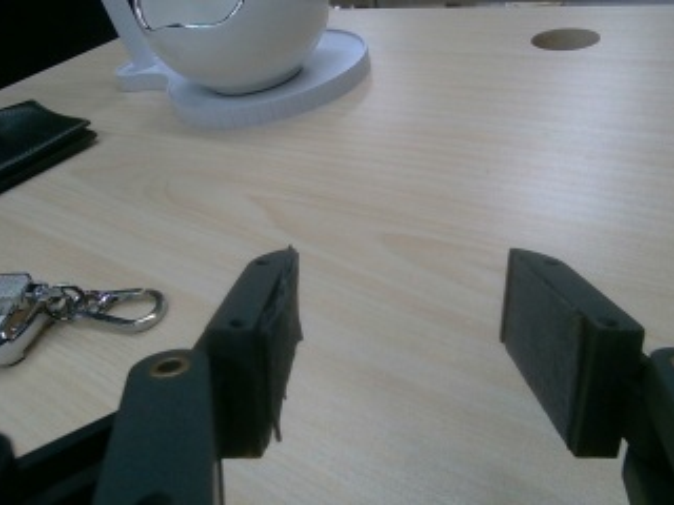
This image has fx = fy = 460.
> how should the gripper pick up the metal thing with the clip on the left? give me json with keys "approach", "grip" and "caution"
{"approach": "move left and come down over it from above", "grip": "close the fingers gently across the metal body or clip", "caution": "the shiny metal may slip and the clip may swing when lifted"}
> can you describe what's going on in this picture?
a dark two-fingered gripper is held open over a light wooden table, with nothing between its fingers. on the left there's a shiny metal clasp and a dark, flat leather-looking item. at the back, a rounded white object sits on a pale round base, and there's a round hole in the tabletop.
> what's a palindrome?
it's a word or phrase that reads the same forwards and backwards, like "level".
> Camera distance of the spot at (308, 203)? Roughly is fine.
0.25m
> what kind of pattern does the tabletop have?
light wood grain
